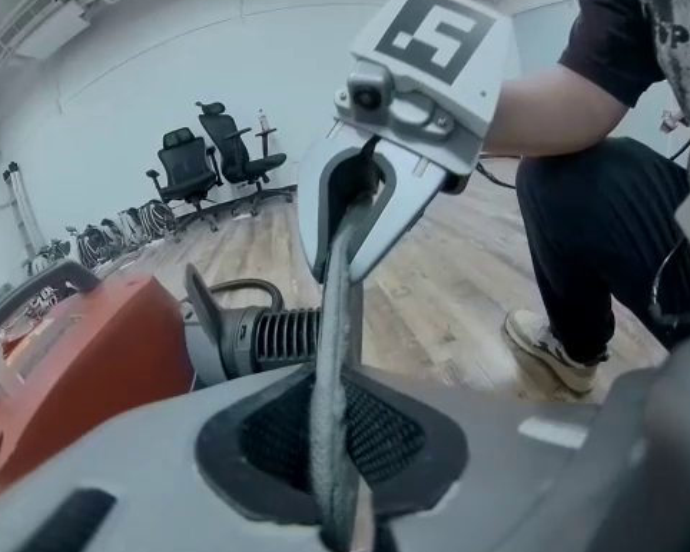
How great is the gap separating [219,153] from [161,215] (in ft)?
3.196

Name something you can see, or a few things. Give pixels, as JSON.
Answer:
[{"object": "black ribbed inlet", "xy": [281, 336]}, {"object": "dust bag", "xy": [332, 315]}]

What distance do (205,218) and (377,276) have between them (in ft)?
5.814

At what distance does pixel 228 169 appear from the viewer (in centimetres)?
172.2

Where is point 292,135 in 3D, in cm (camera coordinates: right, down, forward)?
(-56.9, -162.3, 214.1)

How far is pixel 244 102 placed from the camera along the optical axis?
70.28 inches

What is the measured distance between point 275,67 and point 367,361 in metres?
2.851

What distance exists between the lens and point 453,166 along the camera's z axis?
112 millimetres

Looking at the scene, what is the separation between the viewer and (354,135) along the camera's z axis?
123 millimetres

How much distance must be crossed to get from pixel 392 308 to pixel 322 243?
59.6 cm

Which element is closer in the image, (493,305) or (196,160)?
(493,305)

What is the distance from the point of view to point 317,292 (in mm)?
802

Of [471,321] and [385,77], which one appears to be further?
[471,321]

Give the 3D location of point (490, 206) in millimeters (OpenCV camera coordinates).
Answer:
(965, -438, 1270)

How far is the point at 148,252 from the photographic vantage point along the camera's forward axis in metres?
1.526

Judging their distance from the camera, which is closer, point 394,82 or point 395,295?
point 394,82

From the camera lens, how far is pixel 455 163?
11.2 cm

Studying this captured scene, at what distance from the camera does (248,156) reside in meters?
1.986
